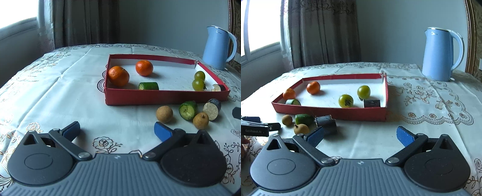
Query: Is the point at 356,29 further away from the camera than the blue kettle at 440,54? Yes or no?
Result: Yes.
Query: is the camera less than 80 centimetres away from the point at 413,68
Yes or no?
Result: Yes.
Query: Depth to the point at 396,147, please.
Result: 16.5 centimetres.
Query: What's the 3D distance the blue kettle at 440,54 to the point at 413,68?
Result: 19.5 centimetres.
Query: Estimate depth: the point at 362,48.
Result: 130.5 centimetres.
